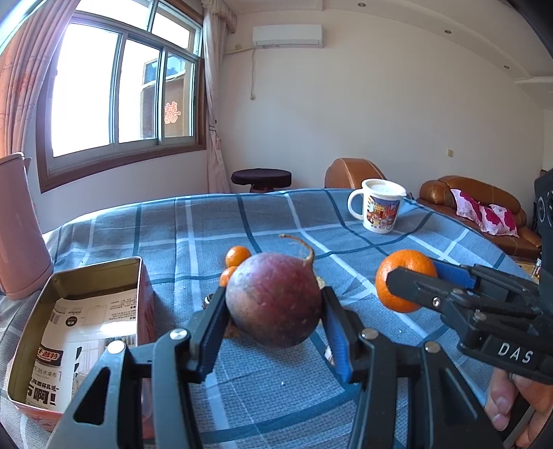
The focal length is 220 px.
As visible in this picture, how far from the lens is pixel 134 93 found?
3.893 ft

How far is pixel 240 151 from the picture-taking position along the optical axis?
249.5 cm

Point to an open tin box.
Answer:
(79,328)

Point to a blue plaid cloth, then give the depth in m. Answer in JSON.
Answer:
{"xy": [352, 241], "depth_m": 0.397}

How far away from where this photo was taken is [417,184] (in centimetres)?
229.8

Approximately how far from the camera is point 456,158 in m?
2.069

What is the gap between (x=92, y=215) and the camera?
1.120 feet

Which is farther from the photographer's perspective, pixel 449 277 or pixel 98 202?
pixel 98 202

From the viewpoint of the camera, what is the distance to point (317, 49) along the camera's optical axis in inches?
75.85

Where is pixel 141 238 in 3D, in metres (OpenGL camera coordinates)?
(-0.242, -0.023, -0.342)

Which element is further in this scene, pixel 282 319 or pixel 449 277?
pixel 449 277

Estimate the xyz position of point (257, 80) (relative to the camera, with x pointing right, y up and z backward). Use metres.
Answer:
(-0.222, 1.699, -2.183)

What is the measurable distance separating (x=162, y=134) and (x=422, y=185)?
282.3 centimetres

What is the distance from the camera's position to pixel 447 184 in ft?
6.449

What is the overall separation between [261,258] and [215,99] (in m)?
2.518

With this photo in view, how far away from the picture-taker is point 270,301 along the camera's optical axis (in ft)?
0.285

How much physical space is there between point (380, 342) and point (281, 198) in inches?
16.38

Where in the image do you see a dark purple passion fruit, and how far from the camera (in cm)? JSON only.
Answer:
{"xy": [273, 299], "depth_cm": 8.7}

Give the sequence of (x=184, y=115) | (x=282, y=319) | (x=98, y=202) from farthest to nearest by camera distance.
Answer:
(x=184, y=115)
(x=98, y=202)
(x=282, y=319)

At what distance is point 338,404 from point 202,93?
100.67 inches
